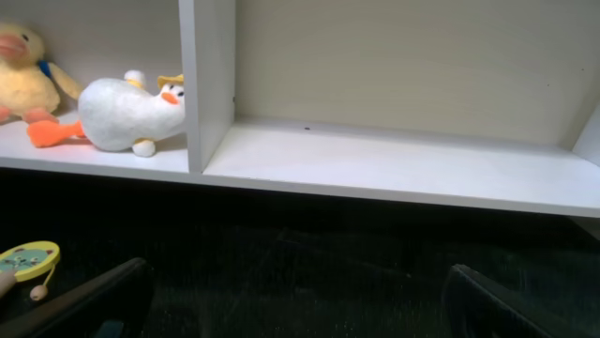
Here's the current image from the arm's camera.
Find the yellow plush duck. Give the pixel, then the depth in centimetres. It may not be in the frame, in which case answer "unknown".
(26, 80), 36cm
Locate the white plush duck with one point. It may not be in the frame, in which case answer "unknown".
(127, 112)
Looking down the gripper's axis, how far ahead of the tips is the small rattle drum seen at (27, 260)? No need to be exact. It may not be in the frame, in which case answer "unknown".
13cm
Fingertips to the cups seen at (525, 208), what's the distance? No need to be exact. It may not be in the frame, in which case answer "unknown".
unknown
